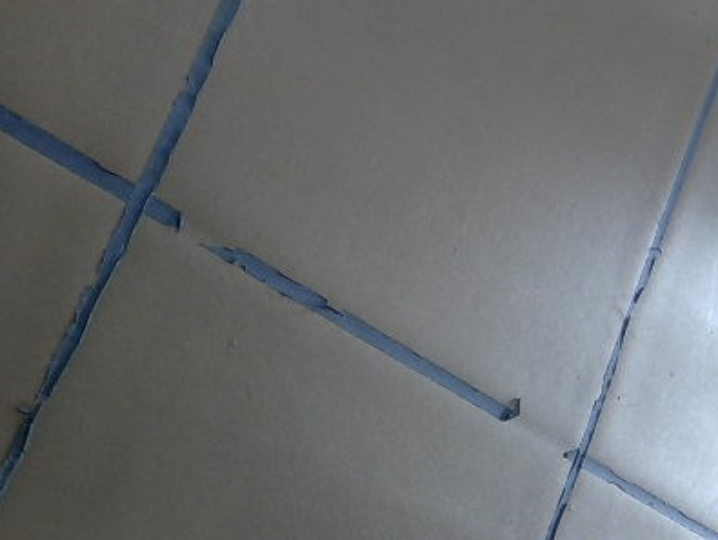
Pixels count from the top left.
The spot at pixel (293, 164) appears at a camera distance of 45.8 centimeters.
The spot at pixel (342, 420) appears at a camera distance of 48.7 centimeters.
The spot at pixel (155, 348) appears at a camera distance of 41.0 centimeters.
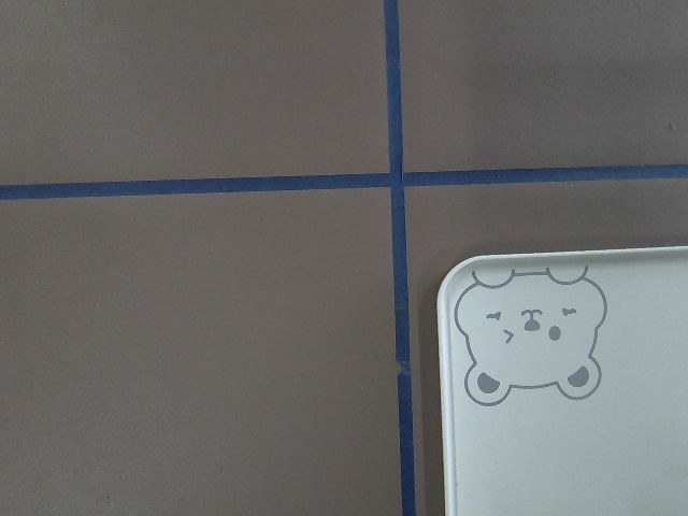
The spot at pixel (36, 231) appears at a camera distance of 34.6 centimeters.
The spot at pixel (440, 24) appears at a camera distance of 35.6 centimeters.
The spot at pixel (109, 135) appears at a camera distance of 34.7 centimeters.
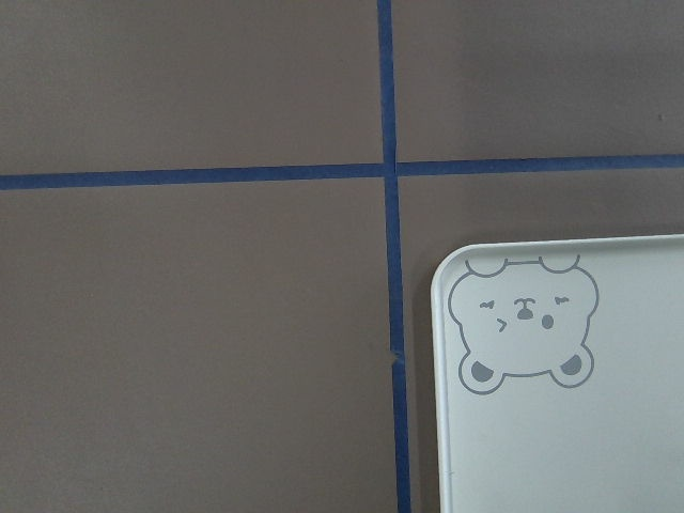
The spot at pixel (544, 448) appears at a camera distance of 36.8 centimeters.
The spot at pixel (625, 362) appears at a camera distance of 37.1 centimeters.
The spot at pixel (90, 399) appears at a camera distance of 35.0 centimeters.
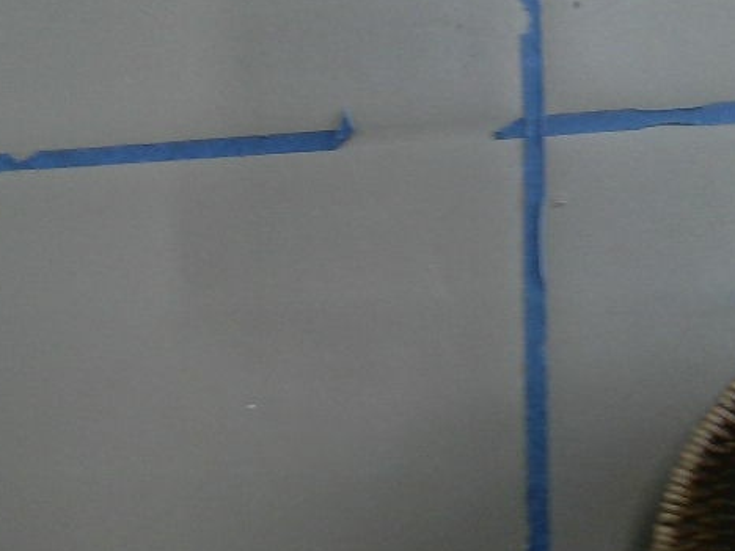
The spot at pixel (244, 344) appears at a camera distance of 35.4 centimeters.
The spot at pixel (138, 115) appears at a camera distance of 37.8 centimeters.
The spot at pixel (351, 156) appears at a camera distance of 35.6 centimeters.
